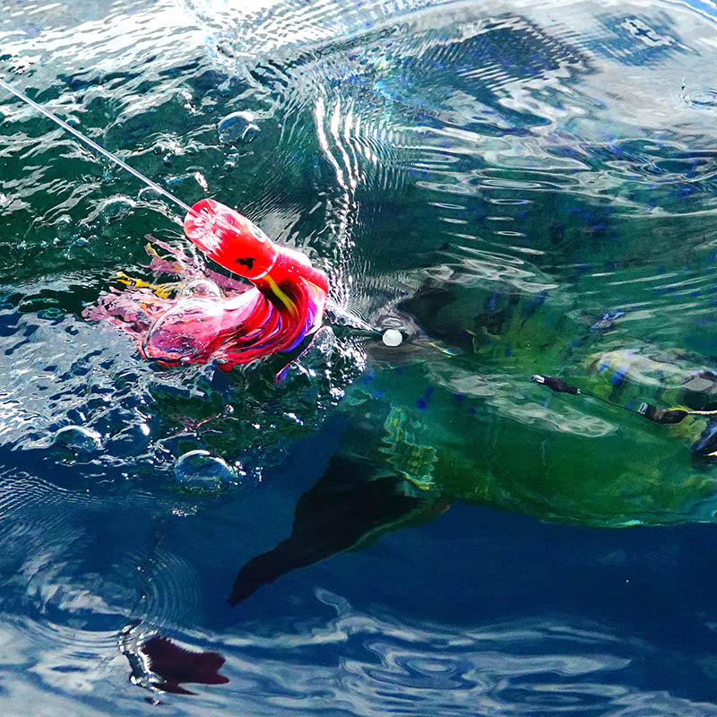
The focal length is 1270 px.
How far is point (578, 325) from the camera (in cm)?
95.2
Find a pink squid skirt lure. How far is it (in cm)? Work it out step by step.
Pixel: (221, 299)
Endpoints: (89, 317), (325, 276)
Size in pixels = √((325 - 89)² + (317 - 276)²) = 240 px
Actual size ≈ 18.0 cm
Distance = focal length · actual size / size in pixels = 1270 · 18.0 / 240 = 95.2 cm
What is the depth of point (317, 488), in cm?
94.3
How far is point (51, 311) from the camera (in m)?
1.01
